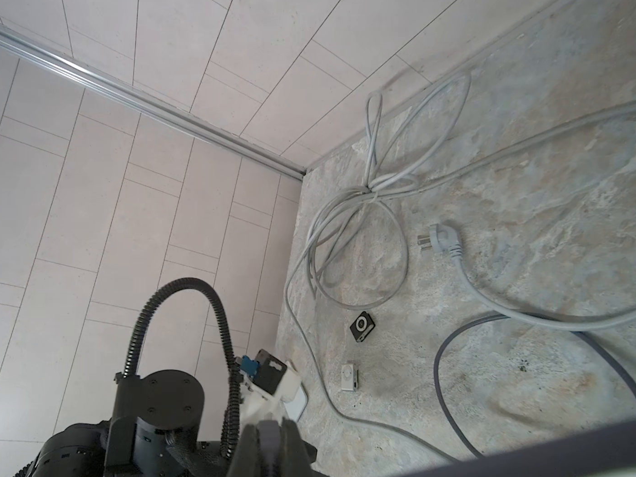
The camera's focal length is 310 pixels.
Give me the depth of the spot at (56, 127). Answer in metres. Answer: 0.580 metres or so.
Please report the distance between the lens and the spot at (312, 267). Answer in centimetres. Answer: Roughly 64.3 centimetres.
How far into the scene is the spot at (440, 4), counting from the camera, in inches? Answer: 17.9 inches from the camera.
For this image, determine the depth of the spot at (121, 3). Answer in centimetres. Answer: Looks like 47.5 centimetres.
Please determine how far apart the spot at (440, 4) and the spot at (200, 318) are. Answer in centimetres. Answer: Looks like 68.5 centimetres.
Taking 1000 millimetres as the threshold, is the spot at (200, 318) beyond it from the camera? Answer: No
